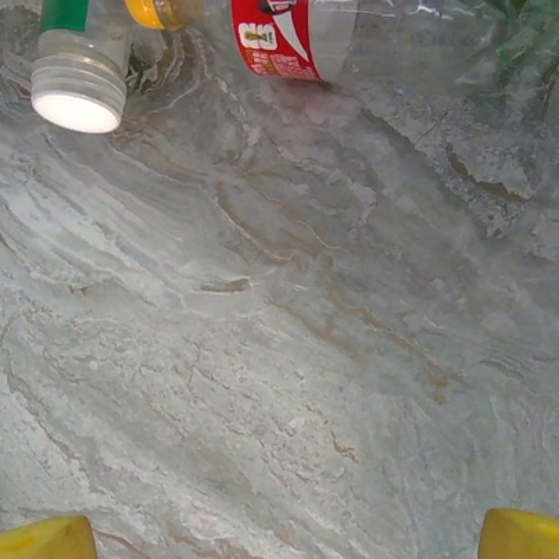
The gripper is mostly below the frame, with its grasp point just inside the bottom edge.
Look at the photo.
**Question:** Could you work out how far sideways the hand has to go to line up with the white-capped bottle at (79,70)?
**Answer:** 8.8 centimetres left

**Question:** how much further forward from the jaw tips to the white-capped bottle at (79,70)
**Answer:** 18.9 centimetres

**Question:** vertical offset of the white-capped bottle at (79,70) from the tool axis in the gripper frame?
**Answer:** 7.6 centimetres up

